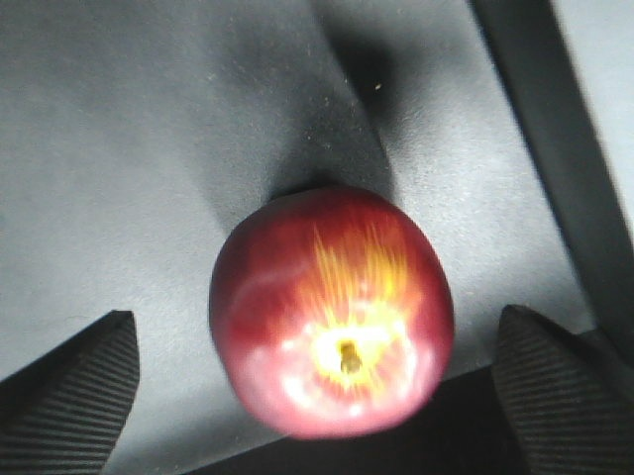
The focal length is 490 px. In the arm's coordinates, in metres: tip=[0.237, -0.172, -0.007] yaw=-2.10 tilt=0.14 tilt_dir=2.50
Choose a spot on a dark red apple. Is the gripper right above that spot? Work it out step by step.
Dark red apple: pixel (333, 313)
Where the gripper would land: (318, 338)
Error right in the image ~ 0.003 m
Error up in the image ~ 0.006 m
Image right, in the arm's axes = (cos(yaw), sin(yaw)) = (cos(-2.10), sin(-2.10)) = (-0.505, -0.863)
Image up, in the arm's axes = (-sin(yaw), cos(yaw)) = (0.863, -0.505)
Move = error right * image right + error up * image up = 0.003 * (-0.505, -0.863) + 0.006 * (0.863, -0.505) = (0.004, -0.006) m
New position = tip + move = (0.237, -0.172) + (0.004, -0.006) = (0.241, -0.178) m
Length of the move = sqrt(0.004**2 + (-0.006)**2) = 0.007 m
Lined up (within 0.02 m)? 0.007 < 0.02, so yes
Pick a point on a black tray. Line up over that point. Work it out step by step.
Black tray: pixel (148, 149)
Where the gripper would land: (318, 338)
Error right in the image ~ -0.062 m
Error up in the image ~ 0.021 m
Image right, in the arm's axes = (cos(yaw), sin(yaw)) = (cos(-2.10), sin(-2.10)) = (-0.505, -0.863)
Image up, in the arm's axes = (-sin(yaw), cos(yaw)) = (0.863, -0.505)
Move = error right * image right + error up * image up = -0.062 * (-0.505, -0.863) + 0.021 * (0.863, -0.505) = (0.049, 0.043) m
New position = tip + move = (0.237, -0.172) + (0.049, 0.043) = (0.286, -0.129) m
Length of the move = sqrt(0.049**2 + 0.043**2) = 0.065 m
Already lined up (within 0.02 m)? 0.065 >= 0.02, so no
